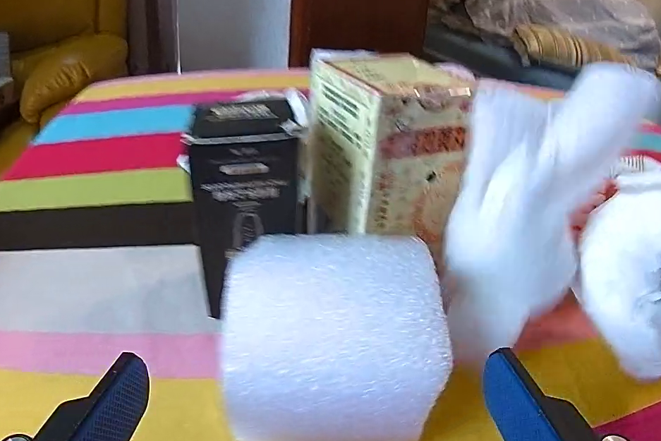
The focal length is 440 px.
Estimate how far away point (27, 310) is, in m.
0.175
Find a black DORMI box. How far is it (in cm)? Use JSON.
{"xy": [243, 147], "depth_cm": 14.0}
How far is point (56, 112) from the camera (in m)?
0.795
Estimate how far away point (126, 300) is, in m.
0.186
